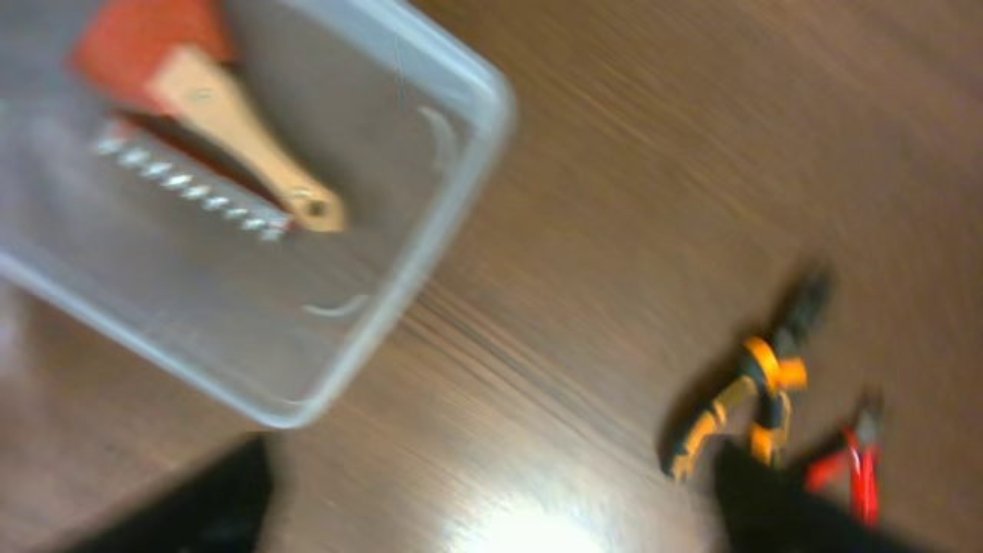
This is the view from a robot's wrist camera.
What two moves in the plane perpendicular to the gripper's axis would put the TCP in line with the wooden handle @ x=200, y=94, in centimeters? No need to be exact.
left 17 / up 5
fingertips to the wooden handle, forward component along the gripper's pointing direction only, in centimeters? No need to be exact.
23
